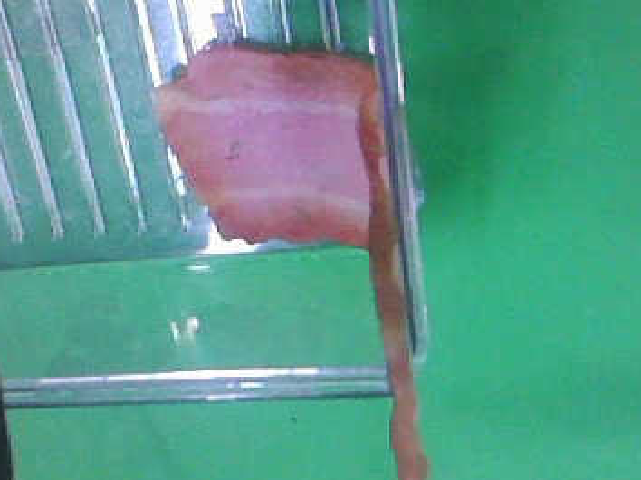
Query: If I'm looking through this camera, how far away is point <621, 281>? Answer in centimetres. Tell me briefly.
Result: Roughly 22.1 cm from the viewpoint.
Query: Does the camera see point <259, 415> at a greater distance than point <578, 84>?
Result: yep
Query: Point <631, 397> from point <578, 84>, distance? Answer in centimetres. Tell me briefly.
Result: approx 8.6 cm
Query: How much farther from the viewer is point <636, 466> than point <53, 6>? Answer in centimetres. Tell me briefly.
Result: 4.2 cm more distance.
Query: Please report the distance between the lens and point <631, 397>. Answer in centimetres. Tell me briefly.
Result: Its depth is about 23.6 cm.
